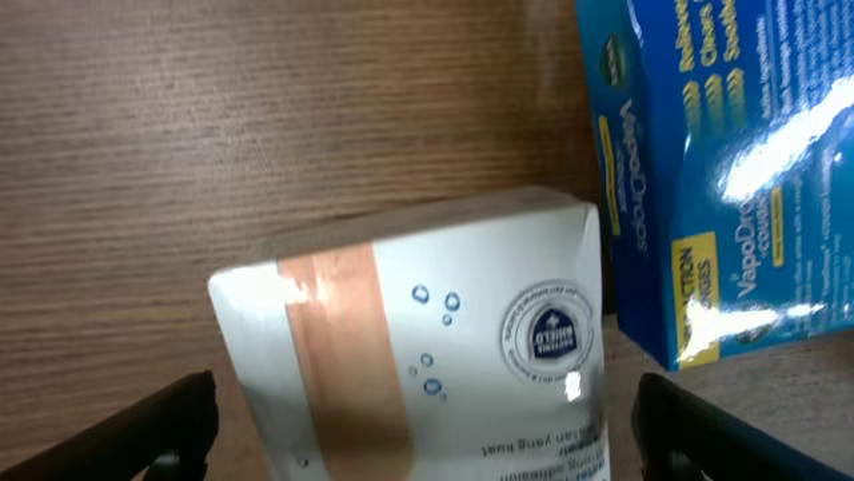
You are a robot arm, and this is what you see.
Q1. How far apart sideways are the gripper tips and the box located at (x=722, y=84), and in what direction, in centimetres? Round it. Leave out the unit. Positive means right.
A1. 6

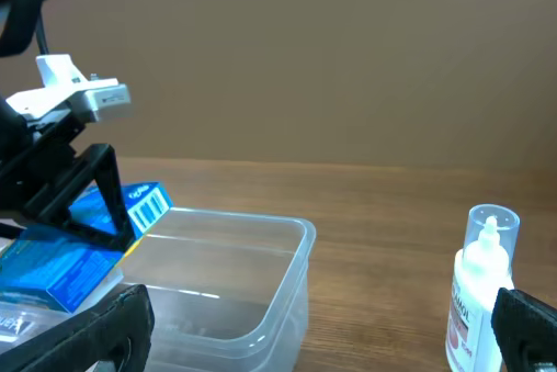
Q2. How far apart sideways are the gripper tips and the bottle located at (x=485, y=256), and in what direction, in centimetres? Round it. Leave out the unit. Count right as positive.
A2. 10

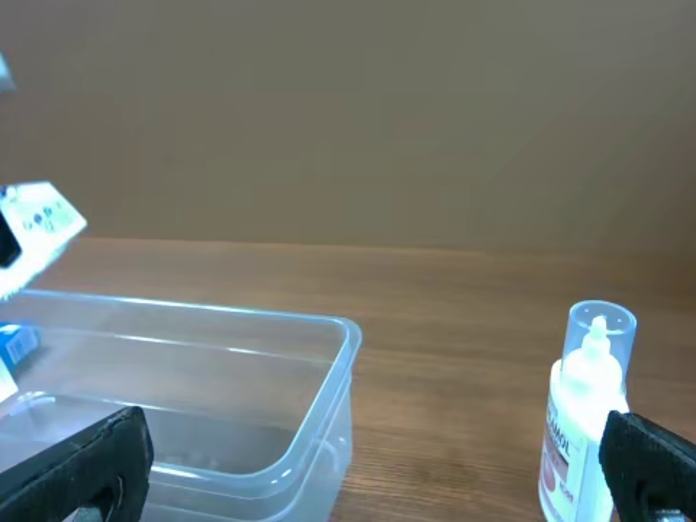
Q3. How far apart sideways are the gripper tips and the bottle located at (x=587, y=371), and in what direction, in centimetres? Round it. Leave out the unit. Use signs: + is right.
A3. 9

